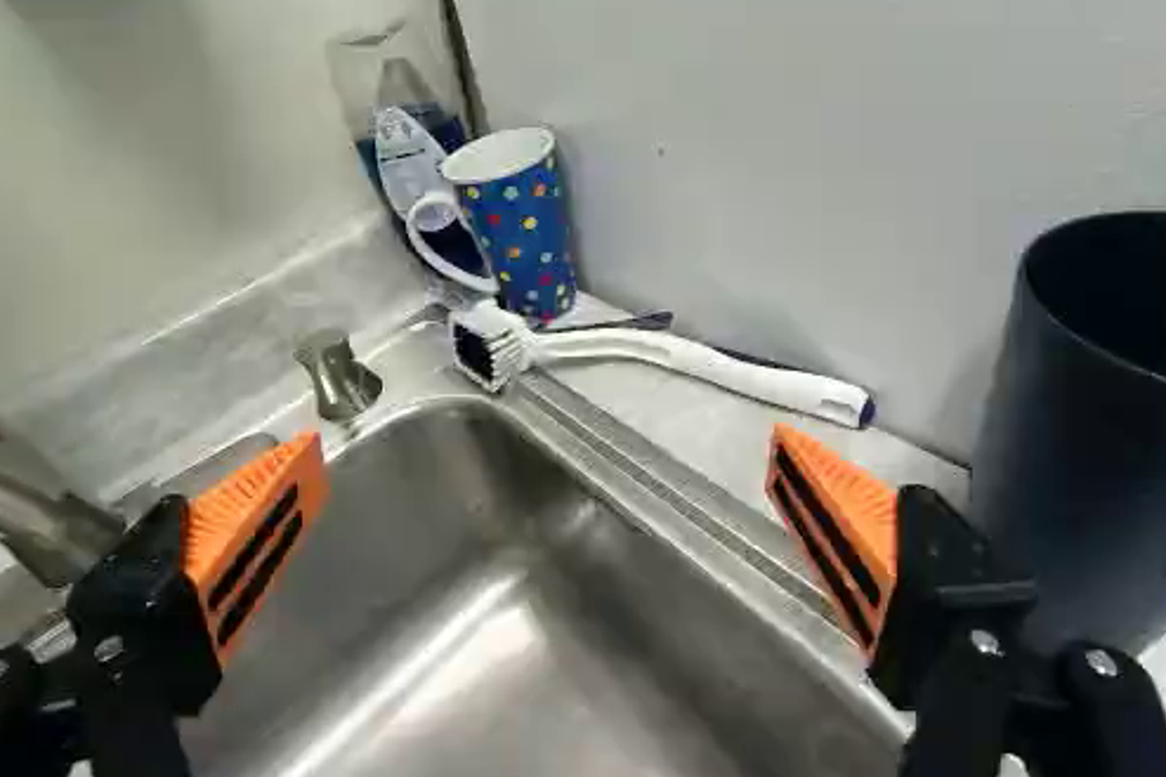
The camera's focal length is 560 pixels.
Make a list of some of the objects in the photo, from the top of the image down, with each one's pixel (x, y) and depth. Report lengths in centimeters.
- dish soap bottle: [402, 131]; 43.5 cm
- blue polka dot mug: [508, 185]; 39.1 cm
- white dish brush: [492, 343]; 39.9 cm
- metal faucet: [343, 388]; 43.5 cm

